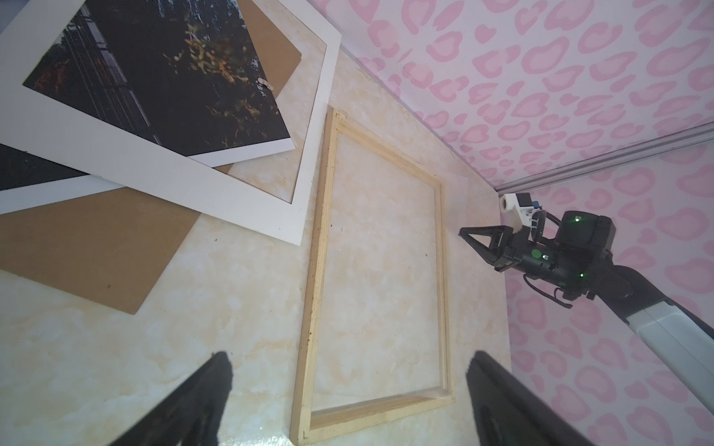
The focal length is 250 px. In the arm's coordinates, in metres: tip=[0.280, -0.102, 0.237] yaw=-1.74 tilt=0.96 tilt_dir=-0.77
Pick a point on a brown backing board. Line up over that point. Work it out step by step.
Brown backing board: pixel (97, 247)
Where the gripper would land: (206, 323)
Offset right in the picture ≈ -0.096 m
Offset up in the picture ≈ 0.065 m
Picture right, in the arm's axes = (cos(yaw), sin(yaw)) = (cos(-1.74), sin(-1.74)) = (-0.168, -0.986)
Picture up, in the arm's axes = (-sin(yaw), cos(yaw)) = (0.986, -0.168)
Move = offset right * picture right + offset up * picture up = -0.096 * (-0.168, -0.986) + 0.065 * (0.986, -0.168) = (0.080, 0.084) m
Target = tip + move = (0.280, -0.102) + (0.080, 0.084) = (0.360, -0.018) m
Distance to move = sqrt(0.080^2 + 0.084^2) = 0.116 m
Lined up before moving (within 0.02 m)? 0.116 >= 0.02, so no
